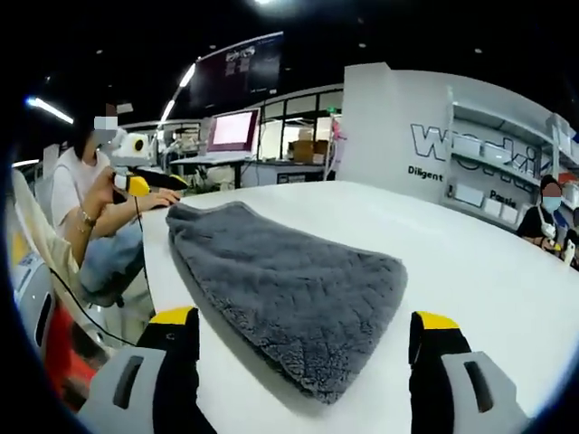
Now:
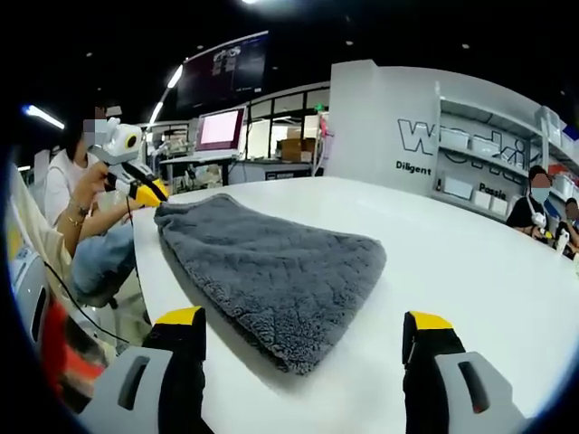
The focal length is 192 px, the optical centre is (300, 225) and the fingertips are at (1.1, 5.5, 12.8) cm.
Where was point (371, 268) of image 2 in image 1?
[395, 292]
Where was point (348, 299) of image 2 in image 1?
[376, 328]
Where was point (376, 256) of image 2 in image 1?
[399, 277]
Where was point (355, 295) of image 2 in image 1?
[381, 322]
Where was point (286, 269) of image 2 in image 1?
[309, 293]
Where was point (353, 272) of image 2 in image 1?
[378, 297]
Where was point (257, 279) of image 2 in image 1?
[280, 304]
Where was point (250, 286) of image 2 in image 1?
[273, 313]
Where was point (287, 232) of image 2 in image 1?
[306, 248]
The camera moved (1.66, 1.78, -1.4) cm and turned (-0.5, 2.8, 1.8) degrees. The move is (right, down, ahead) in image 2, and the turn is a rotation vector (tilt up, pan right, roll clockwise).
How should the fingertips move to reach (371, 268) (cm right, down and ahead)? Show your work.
Same point in image 1: (395, 292)
Lens distortion: too large to triangulate
Depth by eye: about 16.9 cm
Right of the camera: about 6.6 cm
Down from the camera: about 4.1 cm
From the fingertips = (right, down, depth) - fingertips = (6.6, 4.1, 16.9) - (1.1, 5.5, 12.8) = (5.5, -1.4, 4.1) cm
If I closed now, would that point be between the fingertips? no
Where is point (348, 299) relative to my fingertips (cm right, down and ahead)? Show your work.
Same point in image 1: (376, 328)
Lens distortion: too large to triangulate
Depth by eye: about 13.0 cm
Right of the camera: about 3.5 cm
Down from the camera: about 5.4 cm
From the fingertips = (right, down, depth) - fingertips = (3.5, 5.4, 13.0) - (1.1, 5.5, 12.8) = (2.4, -0.1, 0.2) cm
If I closed now, would that point be between the fingertips? maybe
